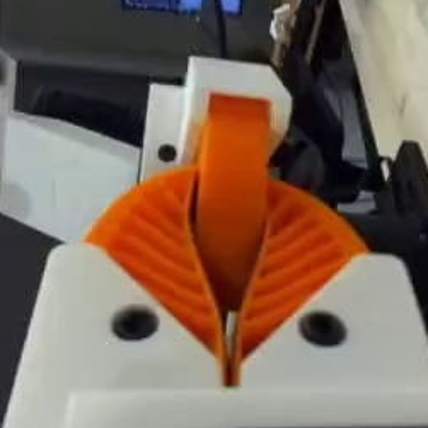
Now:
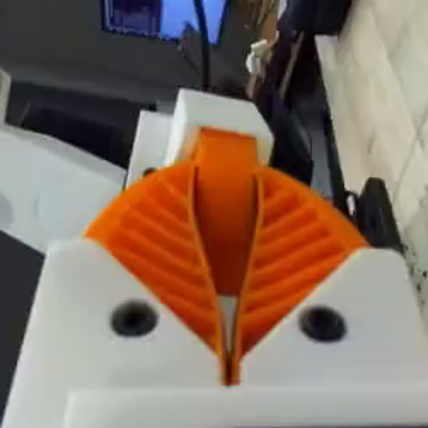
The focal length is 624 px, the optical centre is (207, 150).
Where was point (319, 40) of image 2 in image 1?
[343, 0]
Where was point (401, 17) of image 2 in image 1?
out of view
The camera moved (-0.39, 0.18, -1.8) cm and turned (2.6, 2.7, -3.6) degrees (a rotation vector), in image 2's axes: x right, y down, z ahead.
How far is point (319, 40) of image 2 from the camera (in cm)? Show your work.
Same point in image 1: (343, 0)
Lens distortion: small
Without the rotation = (343, 0) rotated by (-2.6, -2.7, 3.6) degrees = (319, 39)
Parallax in y = 39 - 40 = -1 px, too small to triangulate
Depth by eye ~ 80.8 cm
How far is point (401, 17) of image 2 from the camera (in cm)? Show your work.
Same point in image 1: out of view, so can't triangulate
Depth by eye ~ 52.7 cm
